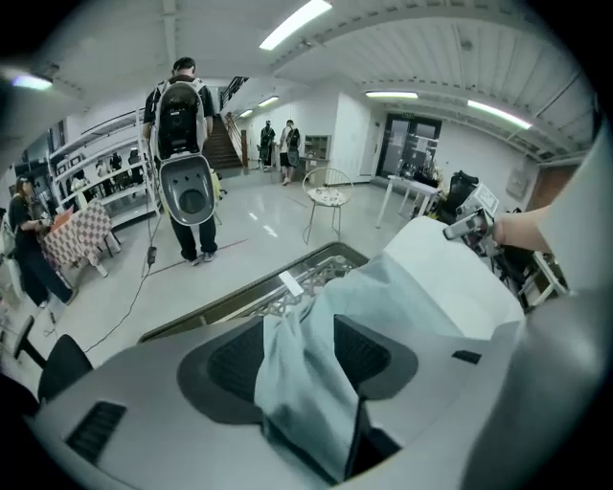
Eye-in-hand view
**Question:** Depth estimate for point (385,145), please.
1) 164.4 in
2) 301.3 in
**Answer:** 1

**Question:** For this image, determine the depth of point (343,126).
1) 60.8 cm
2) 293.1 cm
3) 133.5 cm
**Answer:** 2

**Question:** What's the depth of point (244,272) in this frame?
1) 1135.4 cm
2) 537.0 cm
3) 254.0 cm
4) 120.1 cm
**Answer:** 4

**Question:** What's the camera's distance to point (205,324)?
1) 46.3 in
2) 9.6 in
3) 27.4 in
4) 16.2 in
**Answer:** 2

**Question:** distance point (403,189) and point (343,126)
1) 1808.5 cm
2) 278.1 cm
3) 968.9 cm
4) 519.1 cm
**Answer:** 2

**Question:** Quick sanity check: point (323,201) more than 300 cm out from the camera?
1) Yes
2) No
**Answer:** 2

